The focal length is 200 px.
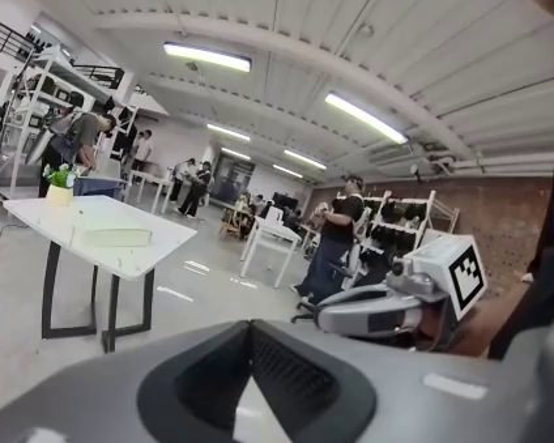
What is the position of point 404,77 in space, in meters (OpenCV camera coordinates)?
(1.471, -1.579, 1.763)

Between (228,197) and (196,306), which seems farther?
(228,197)

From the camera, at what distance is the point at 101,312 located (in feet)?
2.997

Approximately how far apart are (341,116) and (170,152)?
408.0 cm

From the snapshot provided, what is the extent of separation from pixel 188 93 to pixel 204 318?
4.457 meters

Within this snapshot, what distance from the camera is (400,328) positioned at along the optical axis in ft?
0.559

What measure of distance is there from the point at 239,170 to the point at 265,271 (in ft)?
9.744

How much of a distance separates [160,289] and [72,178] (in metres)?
1.302

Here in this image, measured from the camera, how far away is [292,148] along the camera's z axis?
4.946 meters

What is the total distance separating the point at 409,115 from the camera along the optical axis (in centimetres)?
208.9

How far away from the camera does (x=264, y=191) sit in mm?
5242

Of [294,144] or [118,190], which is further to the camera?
[294,144]

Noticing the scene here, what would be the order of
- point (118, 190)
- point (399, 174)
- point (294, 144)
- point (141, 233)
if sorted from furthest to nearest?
point (294, 144), point (399, 174), point (118, 190), point (141, 233)

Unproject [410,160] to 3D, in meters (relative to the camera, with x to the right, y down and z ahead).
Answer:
(2.259, -1.015, 2.983)

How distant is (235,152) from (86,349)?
4.924 meters

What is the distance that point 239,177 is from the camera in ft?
16.624

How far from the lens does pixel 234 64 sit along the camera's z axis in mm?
2011

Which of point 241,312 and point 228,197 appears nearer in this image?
point 241,312

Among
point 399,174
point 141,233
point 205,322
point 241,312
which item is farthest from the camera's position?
point 399,174

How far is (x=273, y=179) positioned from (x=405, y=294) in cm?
518.4

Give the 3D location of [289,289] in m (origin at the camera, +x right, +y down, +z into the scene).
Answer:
(0.200, 1.010, 2.851)

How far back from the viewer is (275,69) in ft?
8.034

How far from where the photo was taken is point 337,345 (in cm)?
7.2
